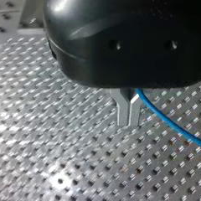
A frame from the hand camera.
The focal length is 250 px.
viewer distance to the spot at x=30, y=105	384mm
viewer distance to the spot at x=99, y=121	353mm
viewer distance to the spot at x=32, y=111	381mm
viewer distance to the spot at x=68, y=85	389mm
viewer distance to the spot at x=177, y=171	306mm
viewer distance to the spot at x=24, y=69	420mm
